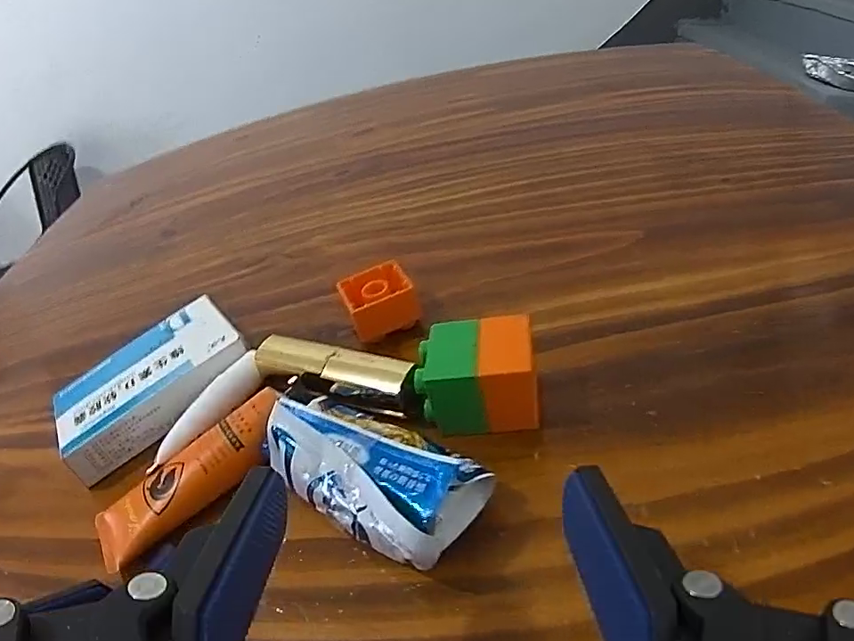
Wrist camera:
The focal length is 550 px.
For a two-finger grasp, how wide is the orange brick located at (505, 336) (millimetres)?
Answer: 19 millimetres wide.
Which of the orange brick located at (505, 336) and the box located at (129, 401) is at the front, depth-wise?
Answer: The orange brick is nearer.
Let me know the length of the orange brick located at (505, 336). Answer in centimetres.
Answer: I make the orange brick located at (505, 336) about 4 centimetres.
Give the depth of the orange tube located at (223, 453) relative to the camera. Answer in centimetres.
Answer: I'd estimate 20 centimetres.
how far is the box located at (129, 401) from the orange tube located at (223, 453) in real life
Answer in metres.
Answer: Best guess: 0.07 metres.
